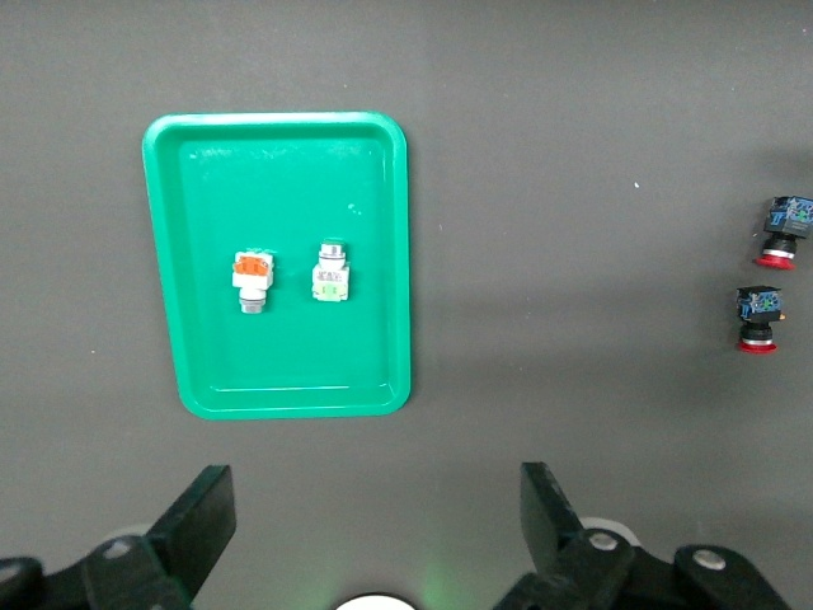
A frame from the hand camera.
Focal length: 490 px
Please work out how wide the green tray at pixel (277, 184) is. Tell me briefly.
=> Side to side, the width of the green tray at pixel (277, 184) is about 26.4 cm.
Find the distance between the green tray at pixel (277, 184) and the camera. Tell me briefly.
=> The distance from the camera to the green tray at pixel (277, 184) is 52.6 cm.
